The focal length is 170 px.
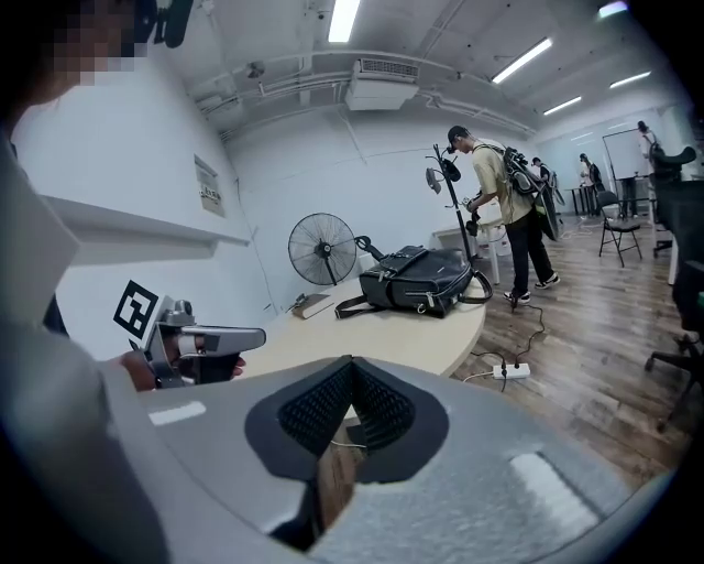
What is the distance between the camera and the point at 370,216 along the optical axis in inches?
84.89

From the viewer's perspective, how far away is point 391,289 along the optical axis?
0.468m

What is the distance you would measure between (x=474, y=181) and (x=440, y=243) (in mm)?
1596

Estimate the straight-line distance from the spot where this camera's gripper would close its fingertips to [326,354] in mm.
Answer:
342

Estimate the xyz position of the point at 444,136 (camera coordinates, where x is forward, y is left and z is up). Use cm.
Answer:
(229.6, -171.6, 261.1)

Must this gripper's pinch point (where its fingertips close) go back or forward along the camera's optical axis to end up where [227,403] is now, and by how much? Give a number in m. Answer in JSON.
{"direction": "back", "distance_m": 0.064}

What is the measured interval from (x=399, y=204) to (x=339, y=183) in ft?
2.944

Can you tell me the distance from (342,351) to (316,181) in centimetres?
219.4

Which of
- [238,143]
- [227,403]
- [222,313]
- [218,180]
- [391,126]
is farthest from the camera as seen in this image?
[391,126]

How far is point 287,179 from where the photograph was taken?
190.9 cm

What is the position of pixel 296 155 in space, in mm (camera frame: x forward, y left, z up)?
(1897, 751, 1633)

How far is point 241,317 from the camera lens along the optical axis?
1.287 metres

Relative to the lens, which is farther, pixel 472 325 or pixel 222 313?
pixel 222 313

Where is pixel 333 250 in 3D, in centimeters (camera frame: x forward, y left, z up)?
(182.5, 20.4, 29.4)

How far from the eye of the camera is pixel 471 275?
413mm

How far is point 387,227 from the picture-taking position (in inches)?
87.19

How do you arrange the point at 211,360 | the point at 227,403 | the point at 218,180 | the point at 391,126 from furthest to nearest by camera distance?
1. the point at 391,126
2. the point at 218,180
3. the point at 211,360
4. the point at 227,403

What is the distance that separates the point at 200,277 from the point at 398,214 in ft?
7.699

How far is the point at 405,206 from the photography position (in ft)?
7.391

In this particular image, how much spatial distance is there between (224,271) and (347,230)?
4.283 ft

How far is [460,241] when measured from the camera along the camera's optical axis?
2.487 metres

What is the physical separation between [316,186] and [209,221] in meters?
1.368

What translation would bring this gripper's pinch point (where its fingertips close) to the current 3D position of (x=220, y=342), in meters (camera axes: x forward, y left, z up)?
(0.041, 0.137, -0.018)

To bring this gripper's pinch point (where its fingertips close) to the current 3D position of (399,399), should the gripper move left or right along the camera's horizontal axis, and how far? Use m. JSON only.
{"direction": "right", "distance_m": 0.027}

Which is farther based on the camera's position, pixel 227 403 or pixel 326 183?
pixel 326 183

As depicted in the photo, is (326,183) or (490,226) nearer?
(490,226)

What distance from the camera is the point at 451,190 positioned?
59.56 inches
